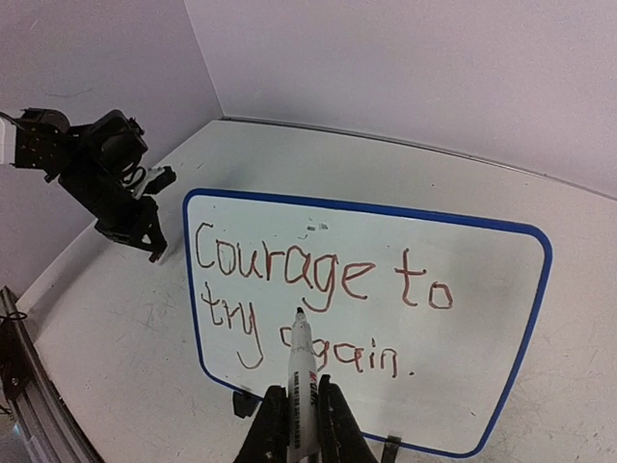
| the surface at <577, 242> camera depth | 37.1cm |
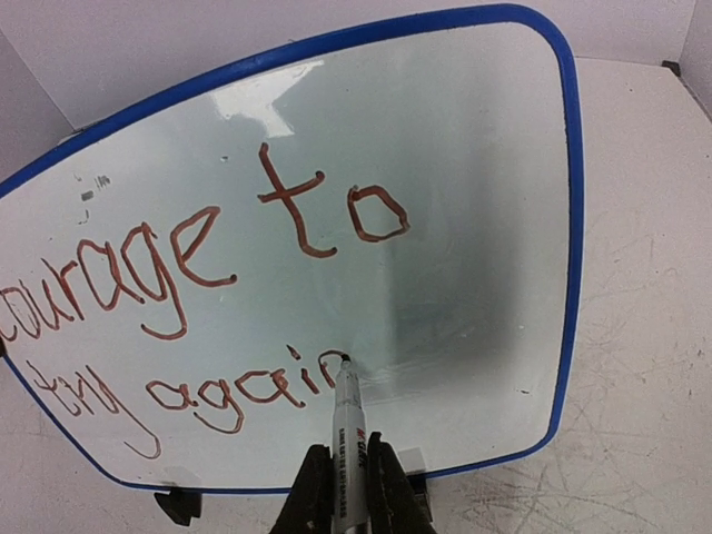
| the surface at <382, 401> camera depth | 15.7cm |
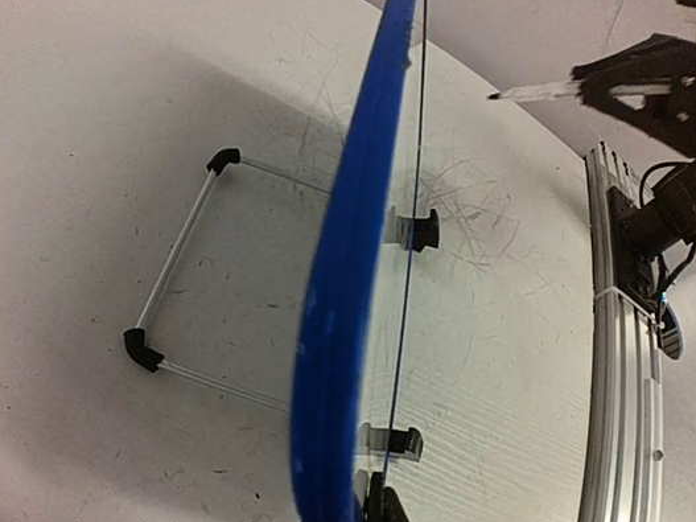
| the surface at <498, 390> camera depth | 30.8cm |
